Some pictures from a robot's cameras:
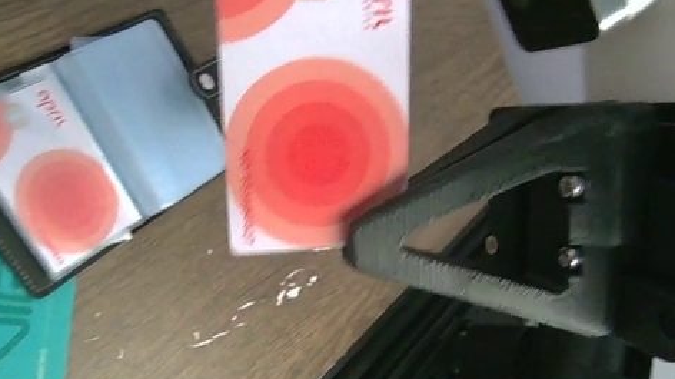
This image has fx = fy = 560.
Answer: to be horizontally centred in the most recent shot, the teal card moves right.
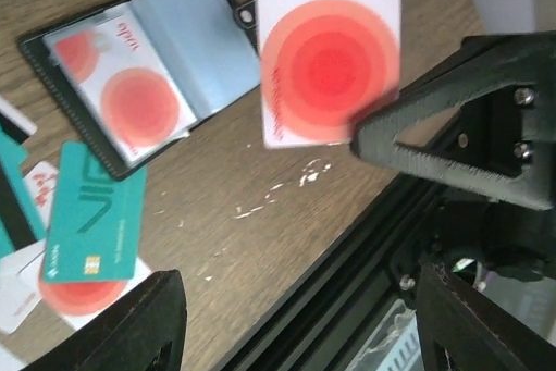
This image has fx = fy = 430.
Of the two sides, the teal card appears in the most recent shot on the left.
